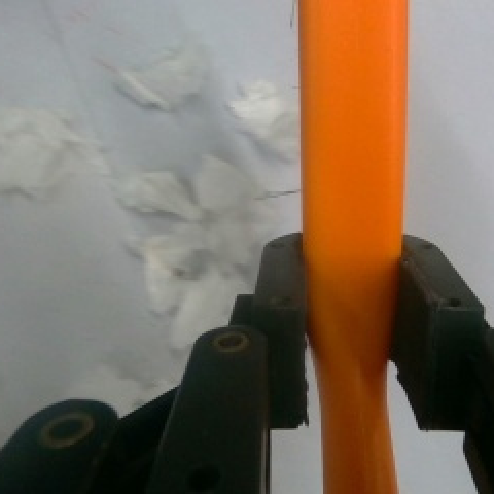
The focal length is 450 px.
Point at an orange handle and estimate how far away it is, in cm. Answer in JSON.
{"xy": [353, 29], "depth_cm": 8.2}
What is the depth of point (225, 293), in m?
0.231
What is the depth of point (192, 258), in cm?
22.8
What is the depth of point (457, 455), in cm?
23.2
